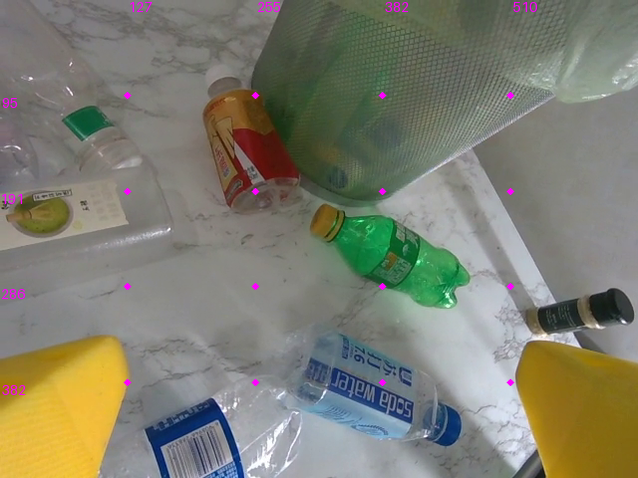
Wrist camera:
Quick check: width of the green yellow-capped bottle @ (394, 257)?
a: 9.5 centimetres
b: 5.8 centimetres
b: 5.8 centimetres
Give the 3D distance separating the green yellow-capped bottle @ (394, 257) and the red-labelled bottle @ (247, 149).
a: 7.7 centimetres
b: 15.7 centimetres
b: 15.7 centimetres
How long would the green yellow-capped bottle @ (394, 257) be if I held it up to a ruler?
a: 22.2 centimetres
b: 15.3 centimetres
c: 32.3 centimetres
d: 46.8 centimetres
b: 15.3 centimetres
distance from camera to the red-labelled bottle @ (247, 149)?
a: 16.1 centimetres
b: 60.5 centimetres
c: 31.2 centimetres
c: 31.2 centimetres
